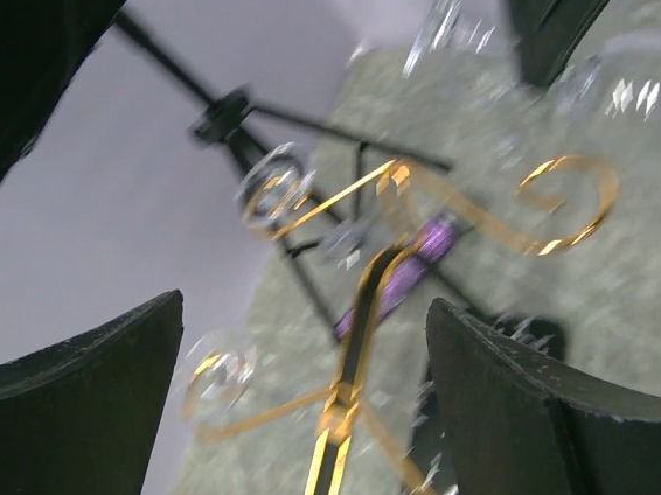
<question>Please report the distance between the lens and the surface at x=493, y=450. No need to be exact.</question>
<answer>9 cm, roughly.</answer>
<question>I'm wondering how far the surface at x=493, y=450 is from the surface at x=328, y=132. No need to be exact.</question>
<answer>They're about 47 cm apart.</answer>
<question>Looking at this photo, what's the depth of the surface at x=512, y=375? No need to be exact.</question>
<answer>The surface at x=512, y=375 sits about 9 cm away.</answer>
<question>How much is the distance from the surface at x=637, y=223 to the surface at x=605, y=293? No need to be exact.</question>
<answer>Just about 8 cm.</answer>
<question>How far off is the surface at x=380, y=444 from whoever took this picture? No need to be exact.</question>
<answer>Somewhere near 52 cm.</answer>
